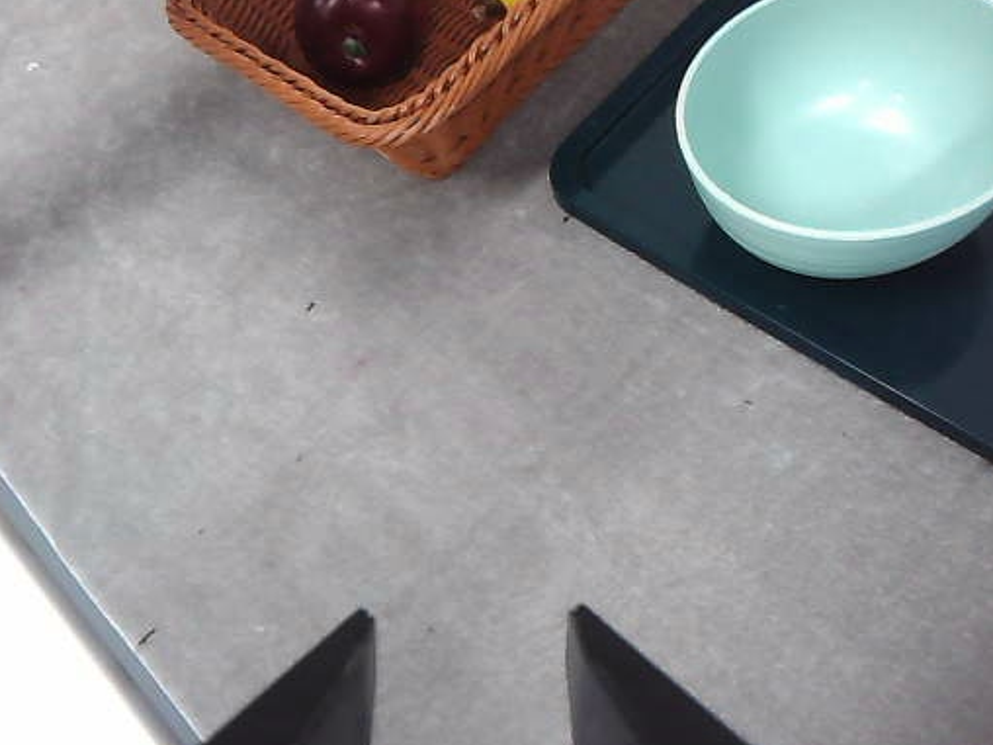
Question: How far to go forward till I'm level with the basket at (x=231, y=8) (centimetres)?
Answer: 39.2 centimetres

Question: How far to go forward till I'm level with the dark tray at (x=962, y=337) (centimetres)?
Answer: 19.9 centimetres

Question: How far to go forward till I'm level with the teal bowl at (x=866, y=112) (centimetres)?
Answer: 27.6 centimetres

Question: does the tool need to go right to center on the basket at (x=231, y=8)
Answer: no

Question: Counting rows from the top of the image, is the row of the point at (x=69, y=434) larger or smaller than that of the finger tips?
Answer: smaller

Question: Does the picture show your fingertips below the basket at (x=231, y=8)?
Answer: yes

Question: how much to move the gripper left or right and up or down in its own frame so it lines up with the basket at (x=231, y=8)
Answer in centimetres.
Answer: left by 12.0 centimetres and up by 10.8 centimetres

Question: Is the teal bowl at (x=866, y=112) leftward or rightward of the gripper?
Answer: right

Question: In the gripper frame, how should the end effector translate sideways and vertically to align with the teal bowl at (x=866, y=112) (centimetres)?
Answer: right by 16.2 centimetres and up by 6.1 centimetres

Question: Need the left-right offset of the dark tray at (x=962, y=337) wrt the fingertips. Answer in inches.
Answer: right by 6.9 inches

